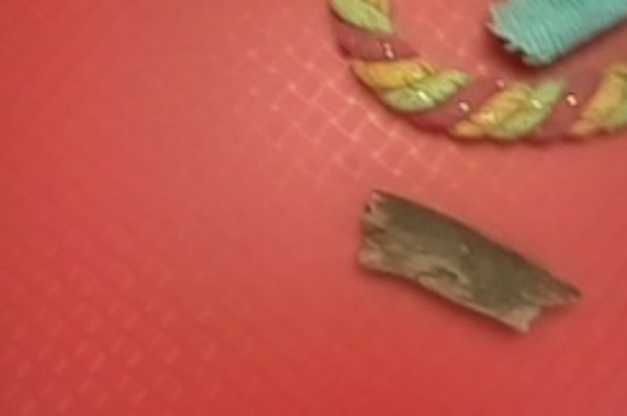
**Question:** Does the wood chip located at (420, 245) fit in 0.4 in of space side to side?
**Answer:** no

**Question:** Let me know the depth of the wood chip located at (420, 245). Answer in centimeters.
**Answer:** It's about 24.9 cm away.

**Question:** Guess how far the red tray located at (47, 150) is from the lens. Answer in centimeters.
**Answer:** The camera is 26.2 cm from the red tray located at (47, 150).

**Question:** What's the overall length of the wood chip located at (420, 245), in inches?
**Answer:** That's around 2.5 in.

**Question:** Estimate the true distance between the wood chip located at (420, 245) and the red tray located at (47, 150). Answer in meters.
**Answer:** About 0.120 m, straight-line.

